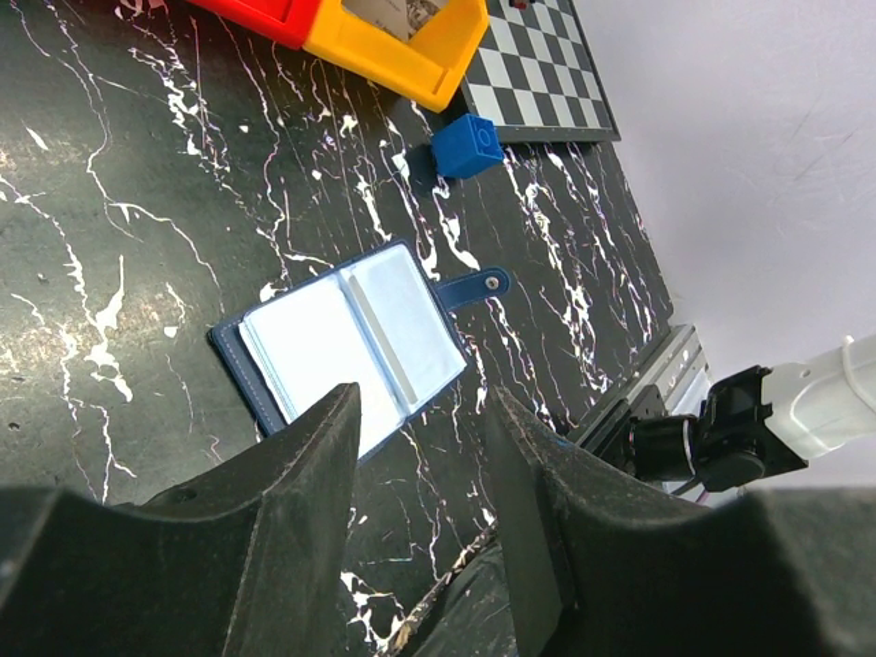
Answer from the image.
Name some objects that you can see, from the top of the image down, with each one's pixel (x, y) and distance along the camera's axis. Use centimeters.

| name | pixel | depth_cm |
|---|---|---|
| yellow plastic bin | [427, 70] | 35.5 |
| black and white chessboard | [533, 74] | 52.5 |
| blue cube | [467, 147] | 38.8 |
| open blue notebook | [374, 320] | 31.9 |

